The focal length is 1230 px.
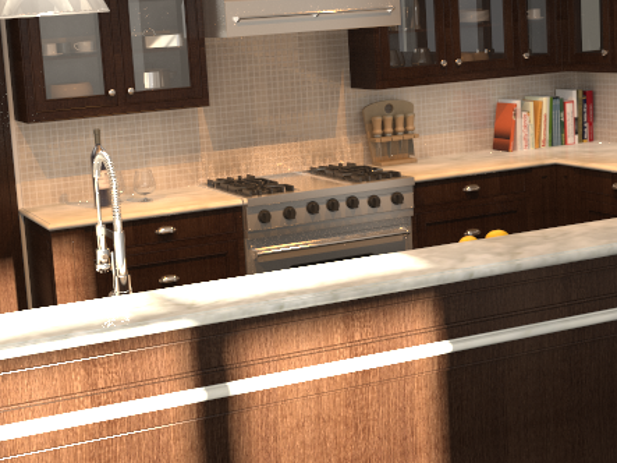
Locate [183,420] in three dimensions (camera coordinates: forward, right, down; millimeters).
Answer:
(2933, -299, 448)

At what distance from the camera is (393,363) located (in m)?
3.15

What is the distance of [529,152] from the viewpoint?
6.87 m

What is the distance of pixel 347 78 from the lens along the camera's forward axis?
668cm

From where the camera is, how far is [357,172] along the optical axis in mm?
6293

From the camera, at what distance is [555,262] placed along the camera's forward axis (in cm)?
331

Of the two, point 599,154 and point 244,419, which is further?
point 599,154

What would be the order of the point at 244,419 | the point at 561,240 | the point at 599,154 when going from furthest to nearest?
the point at 599,154 → the point at 561,240 → the point at 244,419

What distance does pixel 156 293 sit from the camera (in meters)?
3.13

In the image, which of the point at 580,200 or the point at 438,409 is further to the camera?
the point at 580,200

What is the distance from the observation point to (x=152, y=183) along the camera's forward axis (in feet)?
19.4

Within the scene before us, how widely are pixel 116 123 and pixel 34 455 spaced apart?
3.54m

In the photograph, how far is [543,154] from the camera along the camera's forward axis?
22.2 ft

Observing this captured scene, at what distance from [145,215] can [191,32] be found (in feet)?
3.16

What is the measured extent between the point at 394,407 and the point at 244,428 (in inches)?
16.4

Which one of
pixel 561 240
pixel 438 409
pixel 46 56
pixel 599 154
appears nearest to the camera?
pixel 438 409

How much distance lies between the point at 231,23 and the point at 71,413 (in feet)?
10.6

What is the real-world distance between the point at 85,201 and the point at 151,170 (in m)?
0.40

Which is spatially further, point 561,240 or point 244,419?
point 561,240

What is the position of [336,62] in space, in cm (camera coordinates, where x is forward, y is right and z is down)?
(663, 15, -92)

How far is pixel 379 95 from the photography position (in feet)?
22.2

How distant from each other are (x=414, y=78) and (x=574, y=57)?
98 centimetres

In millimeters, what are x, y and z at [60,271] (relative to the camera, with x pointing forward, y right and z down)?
(5518, -1117, 178)
